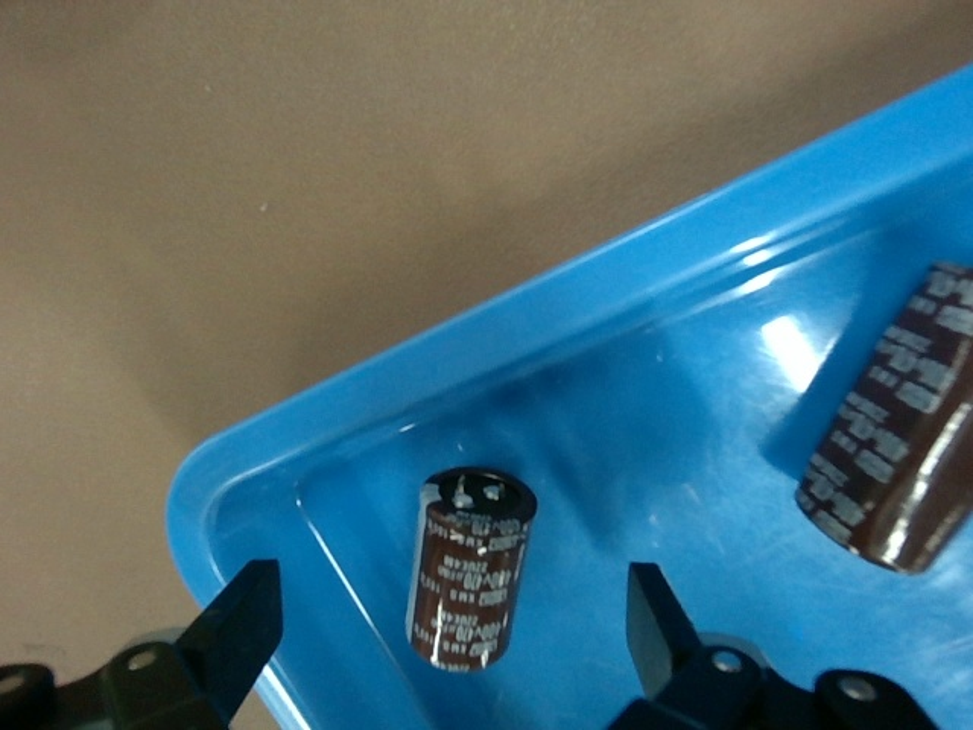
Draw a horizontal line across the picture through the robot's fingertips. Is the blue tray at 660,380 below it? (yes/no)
No

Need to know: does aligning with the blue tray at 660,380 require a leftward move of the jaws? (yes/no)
No

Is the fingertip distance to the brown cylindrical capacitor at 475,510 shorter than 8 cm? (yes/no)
Yes

